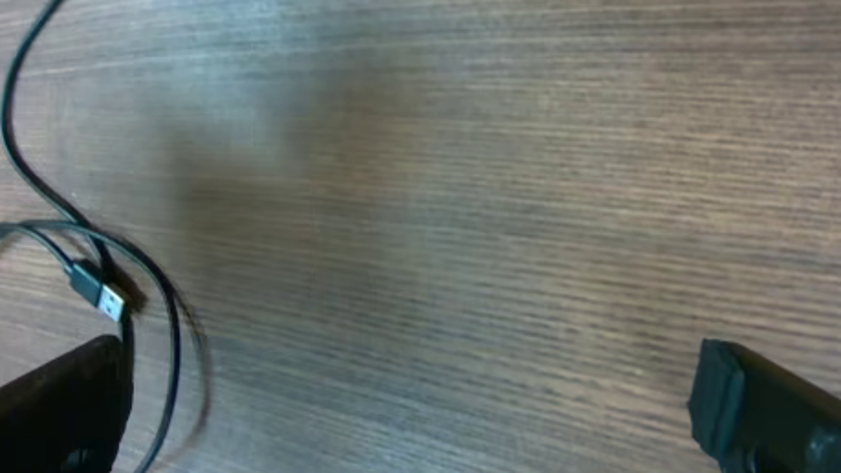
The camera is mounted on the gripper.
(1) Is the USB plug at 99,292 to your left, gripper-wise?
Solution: yes
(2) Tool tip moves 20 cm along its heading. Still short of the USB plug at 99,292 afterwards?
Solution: no
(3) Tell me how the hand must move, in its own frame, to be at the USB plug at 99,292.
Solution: left by 13.5 cm, down by 8.5 cm, forward by 12.7 cm
